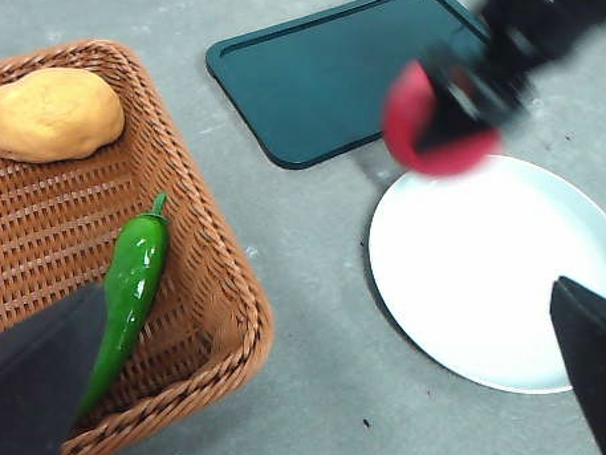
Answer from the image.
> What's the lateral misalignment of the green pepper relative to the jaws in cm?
left 12.1
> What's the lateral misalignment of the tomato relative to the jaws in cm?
right 4.9
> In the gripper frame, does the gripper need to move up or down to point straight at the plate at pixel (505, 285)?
down
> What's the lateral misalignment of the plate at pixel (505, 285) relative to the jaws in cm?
right 12.2
